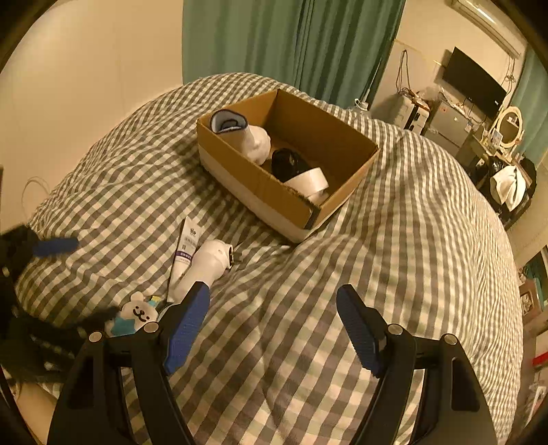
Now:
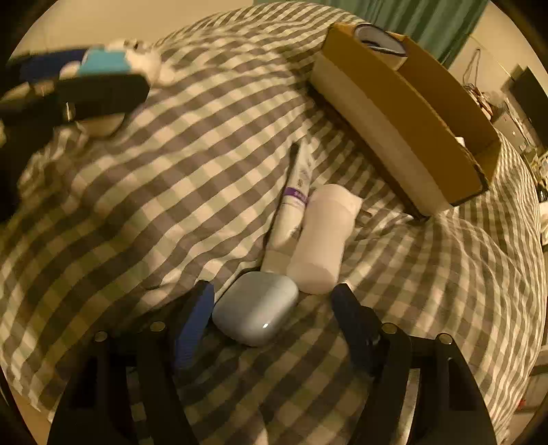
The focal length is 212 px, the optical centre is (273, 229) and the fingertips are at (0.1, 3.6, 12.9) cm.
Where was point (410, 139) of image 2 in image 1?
[257, 193]
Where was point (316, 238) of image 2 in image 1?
[192, 278]
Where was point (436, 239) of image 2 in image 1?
[287, 261]
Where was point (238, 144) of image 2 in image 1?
[143, 231]
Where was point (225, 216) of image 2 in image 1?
[140, 271]
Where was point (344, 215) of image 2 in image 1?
[212, 260]
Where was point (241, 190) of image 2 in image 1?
[146, 257]
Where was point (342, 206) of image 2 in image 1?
[211, 254]
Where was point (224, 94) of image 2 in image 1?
[133, 203]
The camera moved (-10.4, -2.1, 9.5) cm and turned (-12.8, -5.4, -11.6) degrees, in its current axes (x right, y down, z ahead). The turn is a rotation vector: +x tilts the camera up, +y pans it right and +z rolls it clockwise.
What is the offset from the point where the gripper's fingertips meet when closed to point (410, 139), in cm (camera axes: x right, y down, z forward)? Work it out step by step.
Same point in image 1: (257, 193)
Lens distortion: too large to triangulate
Depth by eye ≈ 14.8 cm
Right of the camera ≈ 12.2 cm
Down from the camera ≈ -8.2 cm
From the fingertips = (right, down, depth) - fingertips = (12.2, -8.2, 14.8) - (0.1, 3.6, 12.9) = (12.1, -11.8, 1.9) cm
Between the fingers? no
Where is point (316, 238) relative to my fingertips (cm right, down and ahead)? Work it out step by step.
Same point in image 1: (192, 278)
Lens distortion: too large to triangulate
Depth by eye ≈ 14.1 cm
Right of the camera = (x - centre x) × depth / focal length = (316 - 273) × 14.1 / 212 = 2.9 cm
Down from the camera = (y - centre y) × depth / focal length = (238 - 229) × 14.1 / 212 = 0.6 cm
From the fingertips = (right, down, depth) - fingertips = (2.9, 0.6, 14.1) - (0.1, 3.6, 12.9) = (2.8, -3.0, 1.2) cm
Between the fingers? no
